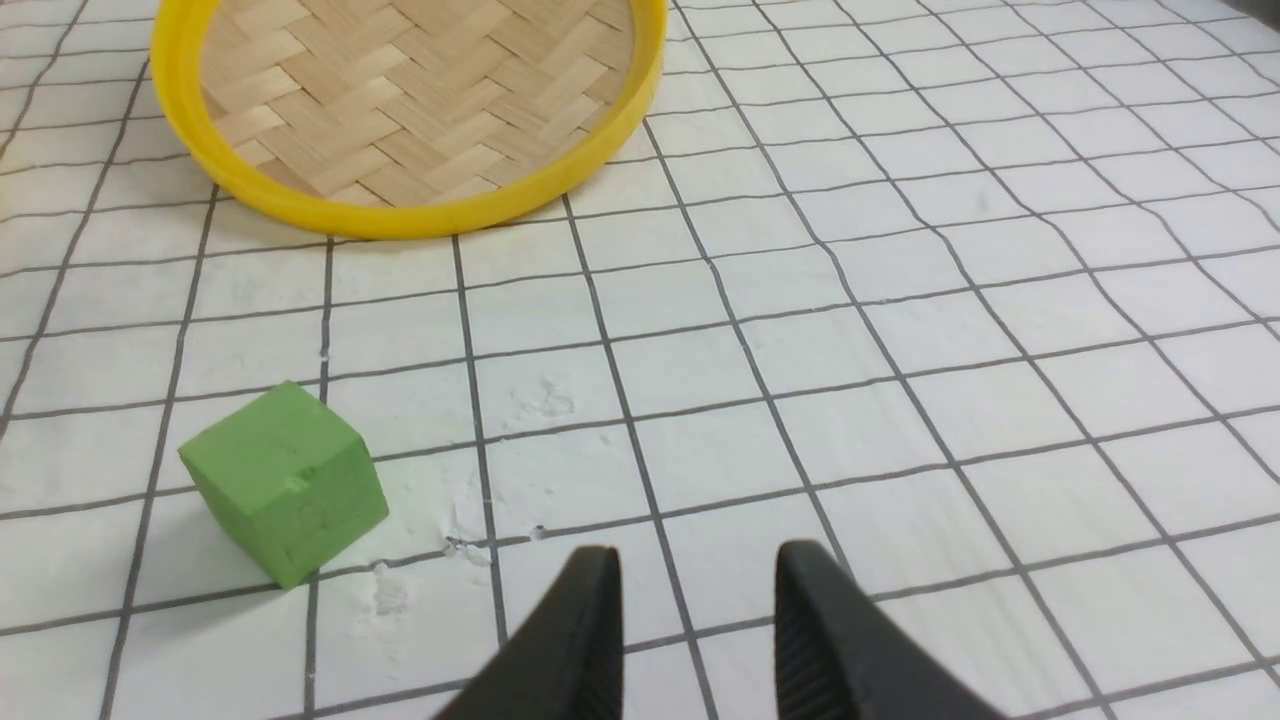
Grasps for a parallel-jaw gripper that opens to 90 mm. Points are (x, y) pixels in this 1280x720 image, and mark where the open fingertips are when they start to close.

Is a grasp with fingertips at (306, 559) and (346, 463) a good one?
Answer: No

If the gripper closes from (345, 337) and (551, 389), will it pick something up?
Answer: No

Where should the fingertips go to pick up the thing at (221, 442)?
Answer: [[163, 617], [406, 419]]

